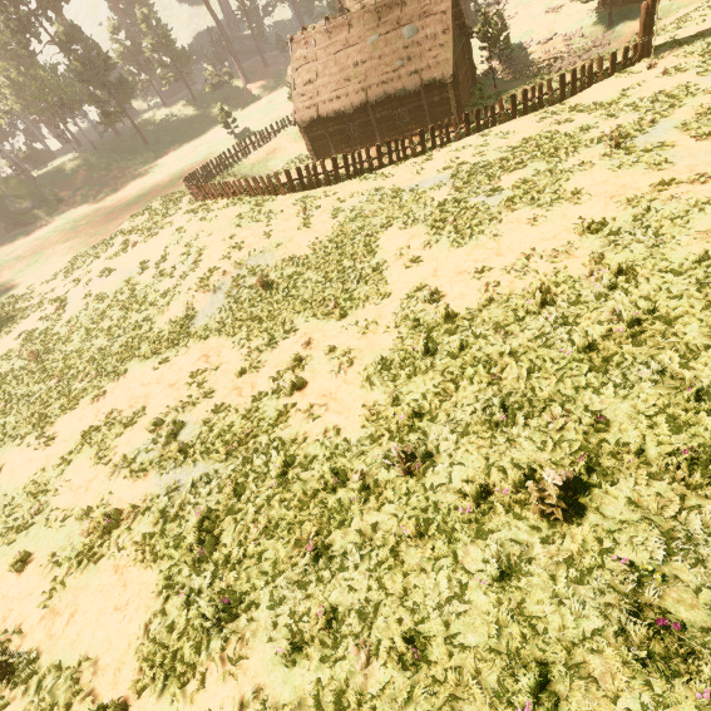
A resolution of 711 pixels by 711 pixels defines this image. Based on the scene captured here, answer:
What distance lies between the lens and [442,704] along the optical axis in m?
4.83

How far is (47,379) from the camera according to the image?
18.3 m

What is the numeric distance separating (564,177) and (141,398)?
17.3m

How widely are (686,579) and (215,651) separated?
6.82m

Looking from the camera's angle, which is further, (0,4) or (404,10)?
(0,4)

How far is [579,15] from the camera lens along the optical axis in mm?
32714

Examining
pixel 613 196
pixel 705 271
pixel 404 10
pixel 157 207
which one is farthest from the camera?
pixel 157 207

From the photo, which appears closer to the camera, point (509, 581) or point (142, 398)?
point (509, 581)

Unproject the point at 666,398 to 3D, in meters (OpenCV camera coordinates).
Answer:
(5.13, 0.69, 6.50)

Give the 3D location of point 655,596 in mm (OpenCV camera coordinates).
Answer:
(3442, 2753, 4588)

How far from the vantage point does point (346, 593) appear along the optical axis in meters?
6.46

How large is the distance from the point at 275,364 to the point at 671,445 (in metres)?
10.8

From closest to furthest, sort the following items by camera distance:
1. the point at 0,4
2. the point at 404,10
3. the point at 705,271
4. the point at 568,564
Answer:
the point at 568,564 < the point at 705,271 < the point at 404,10 < the point at 0,4

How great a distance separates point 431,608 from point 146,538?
685 cm

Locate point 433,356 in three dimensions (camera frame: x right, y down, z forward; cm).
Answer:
(205, 2, 1046)

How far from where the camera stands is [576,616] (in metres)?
4.83

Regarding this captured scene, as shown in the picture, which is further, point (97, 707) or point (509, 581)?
point (97, 707)

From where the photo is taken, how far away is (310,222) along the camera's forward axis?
1934 cm

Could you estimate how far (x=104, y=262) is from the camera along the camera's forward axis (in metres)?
24.7

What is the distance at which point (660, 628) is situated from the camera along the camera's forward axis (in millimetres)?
4335

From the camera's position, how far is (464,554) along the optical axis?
609 cm

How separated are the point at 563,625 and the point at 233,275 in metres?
17.0

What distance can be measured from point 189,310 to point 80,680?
13289 mm
